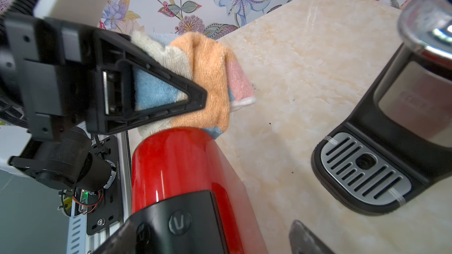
lateral offset of the striped cloth at pixel (209, 76) from the gripper fingers? Answer: 0.4 centimetres to the left
Going 3 centimetres along the direction the fingers point: short of the striped cloth at pixel (209, 76) still? Write 1 for yes and 0 for no. Answer: 1
What vertical offset, in the gripper frame, lies between the striped cloth at pixel (209, 76) and the gripper's approach axis? Answer: 6.8 centimetres up
